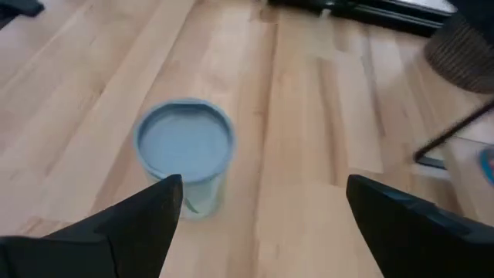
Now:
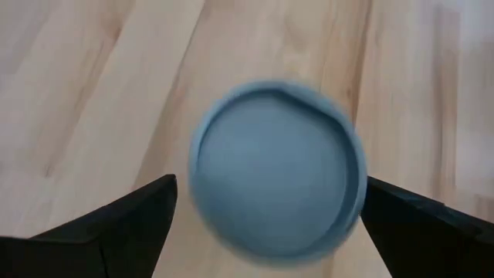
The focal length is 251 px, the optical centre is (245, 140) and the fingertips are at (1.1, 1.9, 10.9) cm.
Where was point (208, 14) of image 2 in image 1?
[162, 75]
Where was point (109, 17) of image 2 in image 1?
[96, 81]
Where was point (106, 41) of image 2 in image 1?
[94, 94]
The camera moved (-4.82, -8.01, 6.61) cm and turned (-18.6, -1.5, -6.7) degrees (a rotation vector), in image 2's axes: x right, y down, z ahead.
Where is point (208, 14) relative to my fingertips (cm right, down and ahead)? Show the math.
Same point in image 1: (162, 75)
Lens distortion: small
Corrected for the turn = (162, 75) rotated by (18.6, 1.5, 6.7) degrees = (171, -34)
Parallax in y = -34 - 14 = -48 px
Pixels from centre = -34 - 140 = -174 px
Depth = (focal length * move down - pixels from centre * move ahead) / parallax = (251 * (-8.01) - (-174) * 6.61) / (-48) = (-2010.51 - (-1150.14)) / (-48) = -860.37 / (-48) = 17.9 cm
Right of the camera = (x - centre x) * depth / focal length = (208 - 245) * 17.9 / 251 = -2.6 cm
Down from the camera = (y - centre y) * depth / focal length = (14 - 140) * 17.9 / 251 = -9.0 cm
From the fingertips = (right, down, depth) - fingertips = (-2.6, -9.0, 17.9) - (1.1, 1.9, 10.9) = (-3.7, -10.9, 7.0) cm
Is that point where the fingertips would close? no
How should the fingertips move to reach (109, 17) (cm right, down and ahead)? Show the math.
Same point in image 1: (96, 81)
Lens distortion: small
Corrected for the turn = (96, 81) rotated by (18.6, 1.5, 6.7) degrees = (96, -34)
Parallax in y = -34 - 17 = -51 px
Pixels from centre = -34 - 140 = -174 px
Depth = (focal length * move down - pixels from centre * move ahead) / parallax = (251 * (-8.01) - (-174) * 6.61) / (-51) = (-2010.51 - (-1150.14)) / (-51) = -860.37 / (-51) = 16.9 cm
Right of the camera ~ -9.3 cm
Down from the camera ~ -8.4 cm
From the fingertips = (right, down, depth) - fingertips = (-9.3, -8.4, 16.9) - (1.1, 1.9, 10.9) = (-10.4, -10.3, 6.0) cm
Is that point where the fingertips would close? no
